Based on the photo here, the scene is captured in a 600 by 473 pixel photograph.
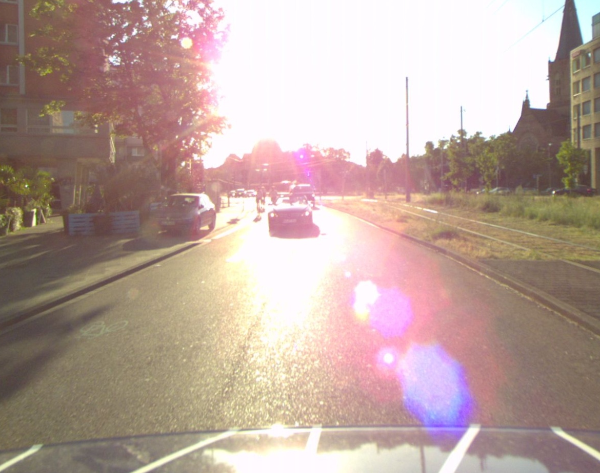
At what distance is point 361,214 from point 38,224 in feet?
54.0

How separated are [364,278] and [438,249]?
323 centimetres

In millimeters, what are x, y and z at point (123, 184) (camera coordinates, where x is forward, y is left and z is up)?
(16726, 6231, 1922)

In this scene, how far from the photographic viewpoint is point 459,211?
26702mm

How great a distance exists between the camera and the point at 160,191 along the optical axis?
22.1 metres

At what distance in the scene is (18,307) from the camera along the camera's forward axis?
718 centimetres

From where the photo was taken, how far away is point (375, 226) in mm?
17935

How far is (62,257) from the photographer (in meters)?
12.5

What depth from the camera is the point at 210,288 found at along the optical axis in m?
8.30

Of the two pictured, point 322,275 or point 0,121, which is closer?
point 322,275

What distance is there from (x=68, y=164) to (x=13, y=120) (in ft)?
15.0

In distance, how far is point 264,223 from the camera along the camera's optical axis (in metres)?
23.3

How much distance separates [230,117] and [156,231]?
42.7 feet

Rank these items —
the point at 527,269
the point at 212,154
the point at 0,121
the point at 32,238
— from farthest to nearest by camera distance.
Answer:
the point at 212,154
the point at 0,121
the point at 32,238
the point at 527,269

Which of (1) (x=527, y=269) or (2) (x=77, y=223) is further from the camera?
(2) (x=77, y=223)

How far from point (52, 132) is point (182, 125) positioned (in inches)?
537

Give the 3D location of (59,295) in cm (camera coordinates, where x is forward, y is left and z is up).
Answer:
(796, 393, -94)

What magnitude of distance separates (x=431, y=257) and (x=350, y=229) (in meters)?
7.73

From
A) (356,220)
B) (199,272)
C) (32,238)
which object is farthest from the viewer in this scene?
(356,220)

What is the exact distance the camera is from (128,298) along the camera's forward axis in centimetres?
791

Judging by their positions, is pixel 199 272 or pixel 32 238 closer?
pixel 199 272

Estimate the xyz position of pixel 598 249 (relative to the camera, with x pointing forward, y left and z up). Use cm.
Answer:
(1128, -735, -29)

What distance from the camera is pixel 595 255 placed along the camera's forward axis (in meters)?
10.6
